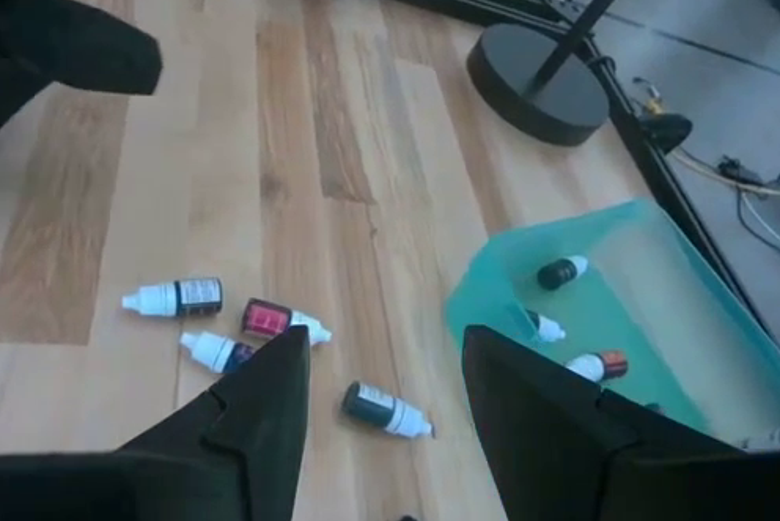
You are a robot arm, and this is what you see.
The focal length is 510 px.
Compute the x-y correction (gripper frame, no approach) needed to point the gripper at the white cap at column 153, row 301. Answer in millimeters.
Left: 104 mm / down: 55 mm
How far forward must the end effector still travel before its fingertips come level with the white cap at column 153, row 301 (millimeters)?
About 135 mm
